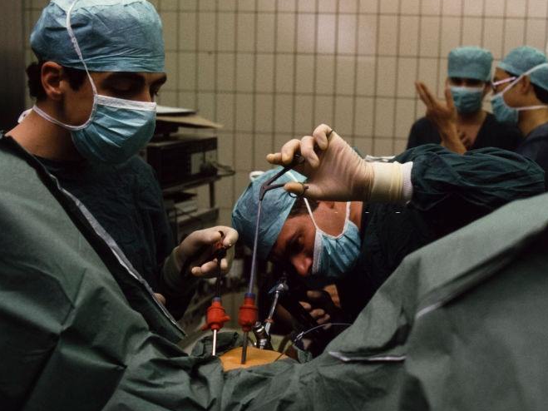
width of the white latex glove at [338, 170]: 0.09 m
